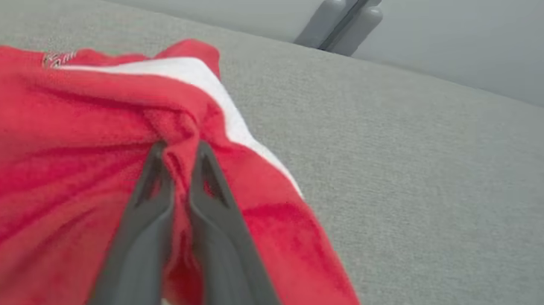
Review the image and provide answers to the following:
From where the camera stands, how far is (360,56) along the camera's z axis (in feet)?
2.548

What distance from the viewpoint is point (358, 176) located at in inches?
12.07

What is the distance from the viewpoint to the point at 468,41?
0.740 m

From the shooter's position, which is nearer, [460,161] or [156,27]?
[156,27]

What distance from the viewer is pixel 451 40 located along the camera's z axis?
74.0 cm

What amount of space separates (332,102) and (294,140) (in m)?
0.065

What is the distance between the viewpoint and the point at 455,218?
12.67 inches

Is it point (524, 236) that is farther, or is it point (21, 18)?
point (524, 236)

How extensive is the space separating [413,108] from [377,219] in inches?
5.39

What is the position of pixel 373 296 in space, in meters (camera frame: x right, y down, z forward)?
(0.064, 0.093, 0.262)

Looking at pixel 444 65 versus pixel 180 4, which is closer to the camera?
pixel 180 4

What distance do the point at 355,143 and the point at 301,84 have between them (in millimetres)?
70

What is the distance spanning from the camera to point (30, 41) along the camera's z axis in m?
0.260

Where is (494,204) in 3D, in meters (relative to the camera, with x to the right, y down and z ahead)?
(0.180, 0.042, 0.347)

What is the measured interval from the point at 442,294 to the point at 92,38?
0.326 m

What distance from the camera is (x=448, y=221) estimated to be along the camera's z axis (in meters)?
0.318

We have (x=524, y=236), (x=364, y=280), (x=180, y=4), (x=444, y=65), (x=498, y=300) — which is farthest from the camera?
(x=444, y=65)

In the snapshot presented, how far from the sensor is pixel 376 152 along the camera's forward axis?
32.8 centimetres

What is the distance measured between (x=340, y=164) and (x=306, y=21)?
17.98 inches

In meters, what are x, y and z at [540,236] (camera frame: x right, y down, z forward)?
(0.215, 0.068, 0.348)

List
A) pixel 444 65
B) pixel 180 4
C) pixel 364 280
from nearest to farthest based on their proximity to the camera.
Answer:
pixel 364 280 → pixel 180 4 → pixel 444 65

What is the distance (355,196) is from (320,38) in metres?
0.498

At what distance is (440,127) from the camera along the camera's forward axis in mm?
377
